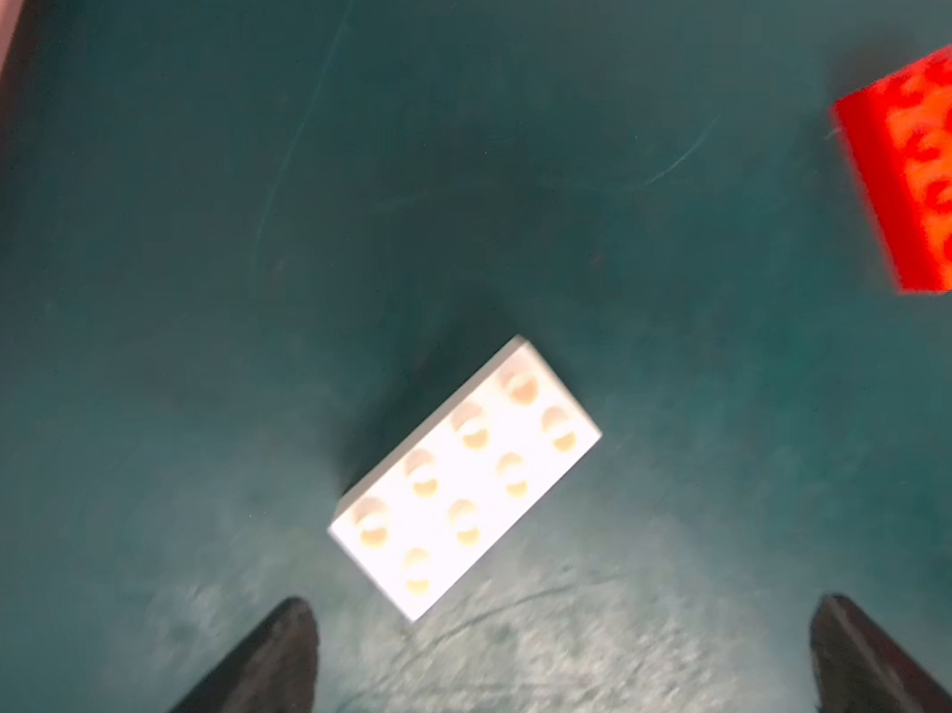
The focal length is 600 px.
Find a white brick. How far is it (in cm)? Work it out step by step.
Pixel: (467, 474)
Opposite edges: (364, 572), (565, 386)
Size in pixels = √((565 − 364)² + (572 − 386)²) = 274 px
Real size ≈ 6.4 cm
Depth = focal length × real size ÷ size in pixels = 600 × 6.4 ÷ 274 = 14.0 cm
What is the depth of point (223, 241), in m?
0.152
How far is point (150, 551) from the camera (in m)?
0.150
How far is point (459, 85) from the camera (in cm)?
16.4
